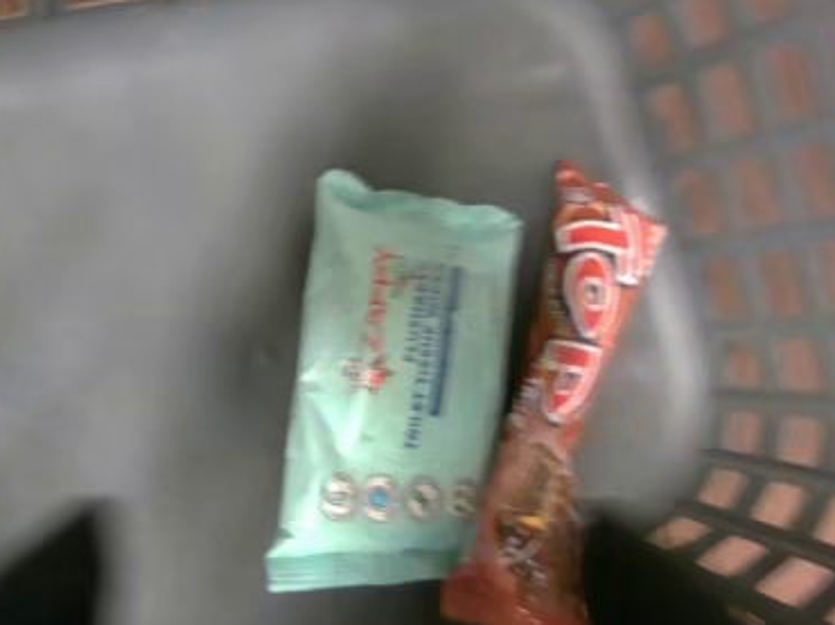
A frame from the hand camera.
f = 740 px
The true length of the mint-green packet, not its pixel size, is 12.5 centimeters.
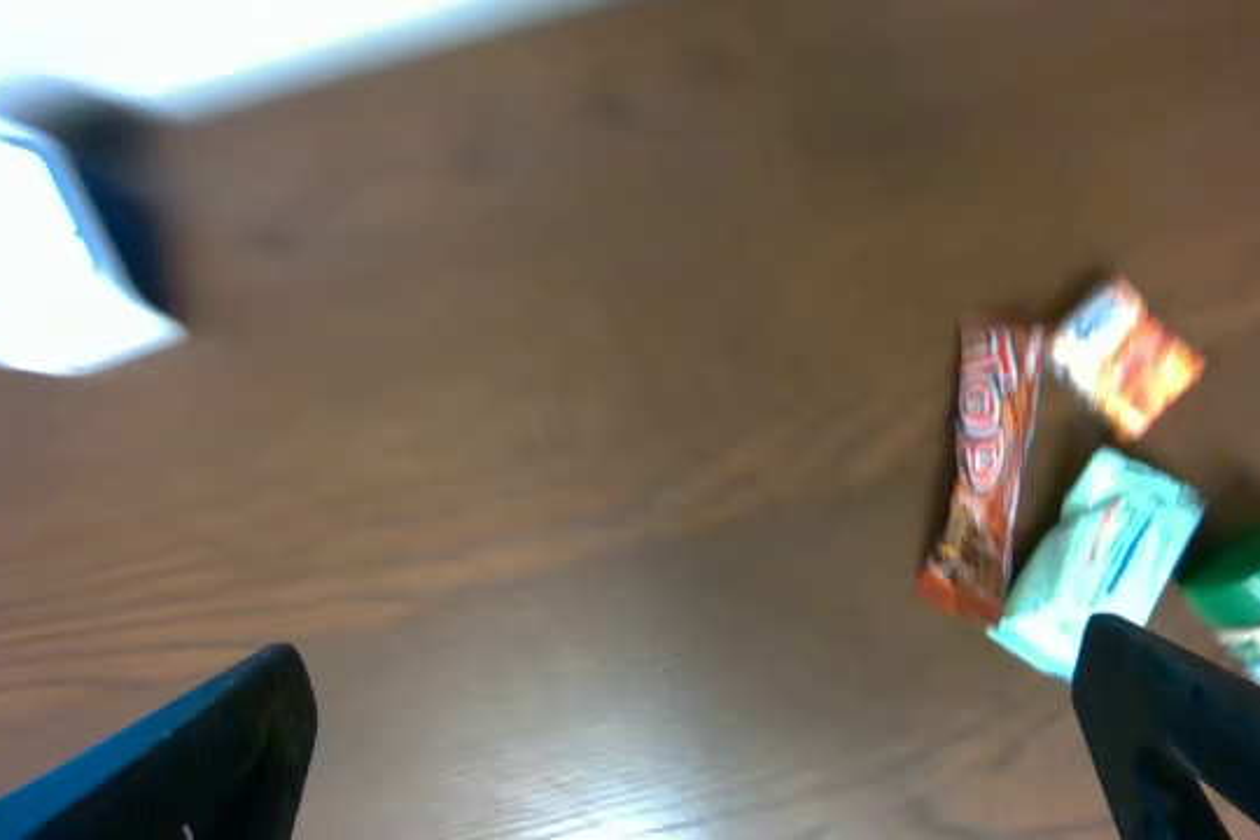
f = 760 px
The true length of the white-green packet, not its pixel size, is 12.4 centimeters.
